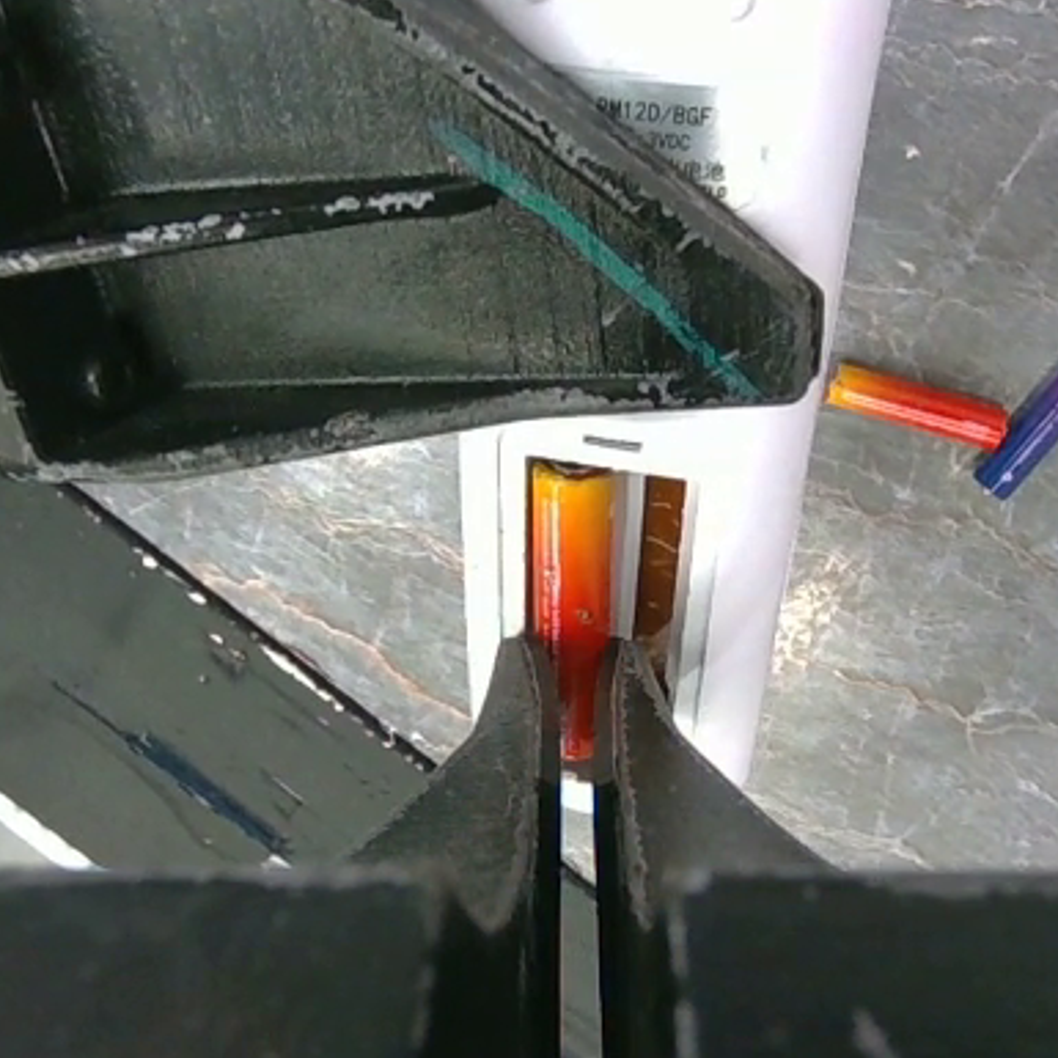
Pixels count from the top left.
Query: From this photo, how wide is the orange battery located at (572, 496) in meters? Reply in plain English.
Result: The orange battery located at (572, 496) is approximately 0.011 m in width.
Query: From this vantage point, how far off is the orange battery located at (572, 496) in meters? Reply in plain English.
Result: The depth of the orange battery located at (572, 496) is 0.131 m.
